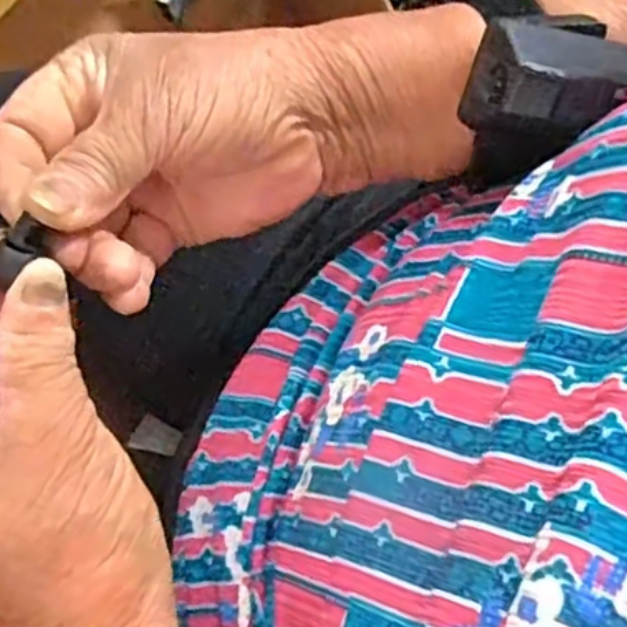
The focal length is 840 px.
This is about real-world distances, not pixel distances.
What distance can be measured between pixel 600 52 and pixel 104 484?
192mm

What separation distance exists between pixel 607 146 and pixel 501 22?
52mm

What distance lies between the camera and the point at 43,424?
225 mm

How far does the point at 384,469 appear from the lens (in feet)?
0.725

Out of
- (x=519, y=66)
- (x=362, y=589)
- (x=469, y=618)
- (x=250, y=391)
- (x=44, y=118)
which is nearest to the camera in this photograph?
(x=469, y=618)

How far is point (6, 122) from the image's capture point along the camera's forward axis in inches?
10.37

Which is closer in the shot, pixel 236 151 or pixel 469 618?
pixel 469 618

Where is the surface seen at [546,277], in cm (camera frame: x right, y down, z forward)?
(6.0, -0.9, 22.0)

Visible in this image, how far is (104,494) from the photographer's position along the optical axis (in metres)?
0.228

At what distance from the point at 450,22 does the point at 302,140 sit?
0.211 feet

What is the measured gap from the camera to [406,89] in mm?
283

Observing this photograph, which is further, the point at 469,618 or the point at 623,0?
the point at 623,0

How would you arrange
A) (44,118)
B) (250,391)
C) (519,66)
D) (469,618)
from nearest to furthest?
1. (469,618)
2. (519,66)
3. (44,118)
4. (250,391)

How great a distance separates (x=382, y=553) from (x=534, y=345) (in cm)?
6.4

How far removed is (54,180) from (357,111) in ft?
0.341

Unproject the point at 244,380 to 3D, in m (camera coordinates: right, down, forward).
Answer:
(-0.025, 0.025, 0.307)

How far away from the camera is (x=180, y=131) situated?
0.840 feet

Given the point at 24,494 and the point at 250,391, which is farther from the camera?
the point at 250,391

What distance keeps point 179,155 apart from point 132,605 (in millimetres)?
134

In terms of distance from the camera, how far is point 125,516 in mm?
230

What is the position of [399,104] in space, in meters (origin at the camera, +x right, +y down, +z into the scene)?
(0.029, -0.071, 0.285)

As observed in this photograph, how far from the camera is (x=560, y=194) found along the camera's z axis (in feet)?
0.753

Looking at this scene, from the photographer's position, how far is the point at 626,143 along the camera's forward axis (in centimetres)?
22.0
